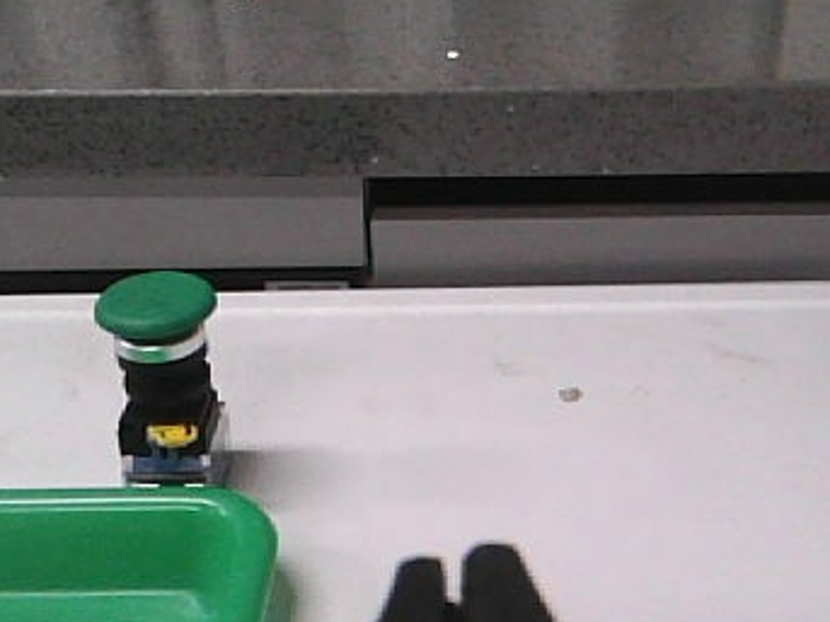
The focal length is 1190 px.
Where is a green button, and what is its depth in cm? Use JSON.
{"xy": [156, 306], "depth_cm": 38.5}
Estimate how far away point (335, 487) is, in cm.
42.5
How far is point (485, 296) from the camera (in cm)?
55.0
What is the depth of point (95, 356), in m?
0.508
